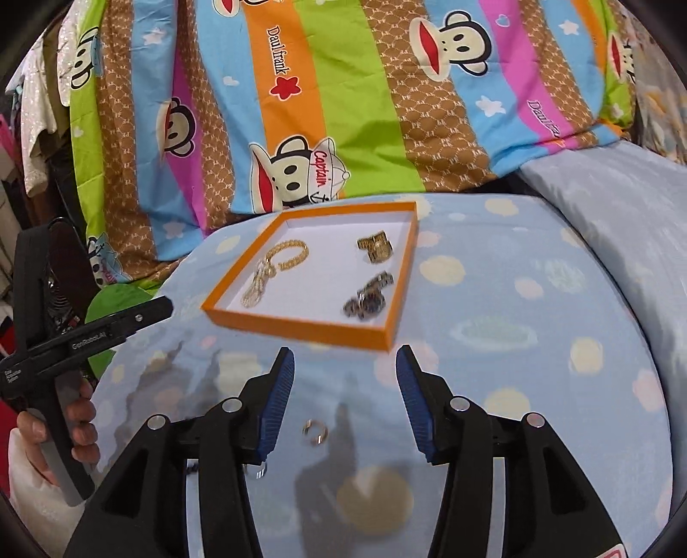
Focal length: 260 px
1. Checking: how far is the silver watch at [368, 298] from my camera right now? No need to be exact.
Roughly 24 centimetres.
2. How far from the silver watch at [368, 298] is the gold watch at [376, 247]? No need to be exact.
Roughly 7 centimetres.
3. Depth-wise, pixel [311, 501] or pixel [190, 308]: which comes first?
Pixel [311, 501].
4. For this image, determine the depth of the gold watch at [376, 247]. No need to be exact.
Roughly 29 centimetres.
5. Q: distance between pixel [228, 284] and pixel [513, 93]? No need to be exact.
Roughly 66 centimetres.
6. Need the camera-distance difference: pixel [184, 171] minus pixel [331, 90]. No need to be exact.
Roughly 13 centimetres.
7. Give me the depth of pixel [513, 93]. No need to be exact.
Roughly 37 centimetres.
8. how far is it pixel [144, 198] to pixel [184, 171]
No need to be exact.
Roughly 15 centimetres.
